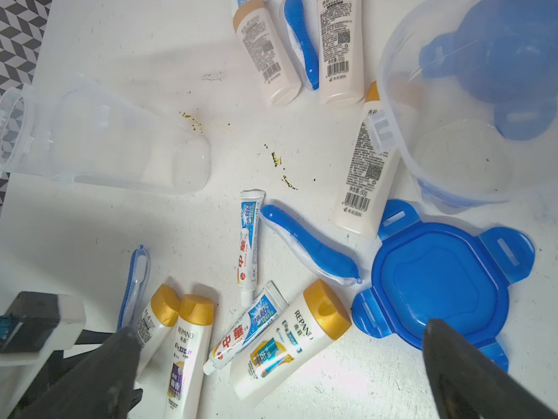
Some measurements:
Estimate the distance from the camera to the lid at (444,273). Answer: ~19.5 centimetres
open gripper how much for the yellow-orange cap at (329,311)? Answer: ~2.4 centimetres
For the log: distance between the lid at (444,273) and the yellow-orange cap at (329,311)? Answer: ~8.4 centimetres
